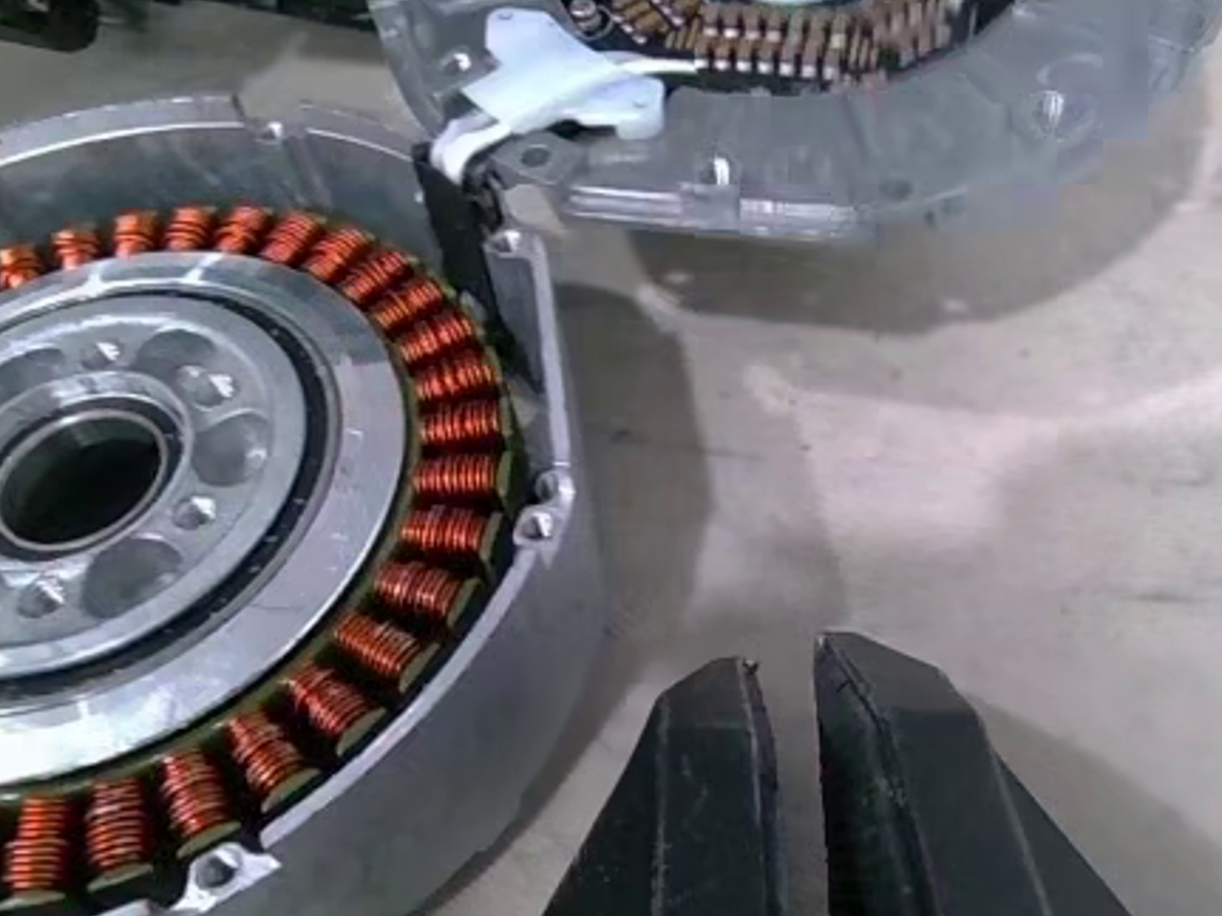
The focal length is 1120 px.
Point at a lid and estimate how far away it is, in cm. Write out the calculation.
Pixel: (772, 75)
Edge pixels: (398, 76), (1180, 76)
Size in pixels = 1180 - 398 = 782 px
Real size ~ 7.8 cm
Depth = focal length * real size / size in pixels = 1120 * 7.8 / 782 = 11.2 cm
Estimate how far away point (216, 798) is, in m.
0.084
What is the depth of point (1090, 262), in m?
0.132
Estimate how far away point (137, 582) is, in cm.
9.2
